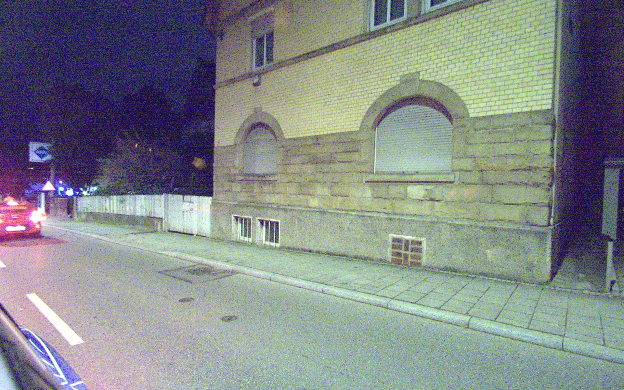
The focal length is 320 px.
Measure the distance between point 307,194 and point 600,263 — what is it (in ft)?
19.8

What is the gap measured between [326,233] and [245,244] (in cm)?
311

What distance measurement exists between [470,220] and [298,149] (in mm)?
4383

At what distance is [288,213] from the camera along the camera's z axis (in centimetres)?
854

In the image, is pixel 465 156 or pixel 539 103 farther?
pixel 465 156

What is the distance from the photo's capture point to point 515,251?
5.21 meters

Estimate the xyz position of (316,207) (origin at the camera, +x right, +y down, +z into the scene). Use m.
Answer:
(0.24, 0.32, 7.98)

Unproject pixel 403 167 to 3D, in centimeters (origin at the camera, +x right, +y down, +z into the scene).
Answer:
(200, -52, 672)

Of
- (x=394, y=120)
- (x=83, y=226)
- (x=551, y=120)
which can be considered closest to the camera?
(x=551, y=120)

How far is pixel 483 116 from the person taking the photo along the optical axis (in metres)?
5.52

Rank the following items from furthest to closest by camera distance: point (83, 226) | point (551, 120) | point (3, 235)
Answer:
1. point (83, 226)
2. point (3, 235)
3. point (551, 120)

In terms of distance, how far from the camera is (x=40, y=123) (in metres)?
26.3

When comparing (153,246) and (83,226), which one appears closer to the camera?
(153,246)

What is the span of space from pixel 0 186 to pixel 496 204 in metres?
47.8

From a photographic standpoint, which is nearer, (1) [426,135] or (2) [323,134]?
(1) [426,135]

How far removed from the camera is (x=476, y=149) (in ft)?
18.4

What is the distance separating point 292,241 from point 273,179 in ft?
5.79

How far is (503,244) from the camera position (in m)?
5.25

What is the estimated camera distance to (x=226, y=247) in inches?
360

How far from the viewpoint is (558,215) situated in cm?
515

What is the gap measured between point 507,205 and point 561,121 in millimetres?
1513

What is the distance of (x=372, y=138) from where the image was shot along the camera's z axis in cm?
699

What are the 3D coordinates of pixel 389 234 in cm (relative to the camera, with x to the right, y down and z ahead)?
(168, 81, 661)
